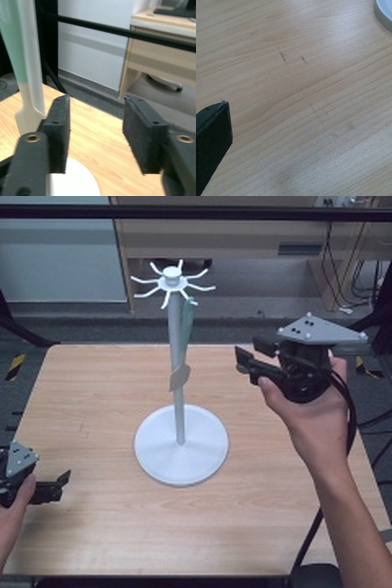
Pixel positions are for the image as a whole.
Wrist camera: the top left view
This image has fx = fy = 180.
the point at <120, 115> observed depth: 156.6 centimetres
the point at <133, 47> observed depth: 146.1 centimetres
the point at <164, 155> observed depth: 7.5 centimetres
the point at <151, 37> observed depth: 101.7 centimetres
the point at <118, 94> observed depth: 171.0 centimetres
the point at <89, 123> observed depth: 57.4 centimetres
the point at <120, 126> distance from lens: 58.0 centimetres
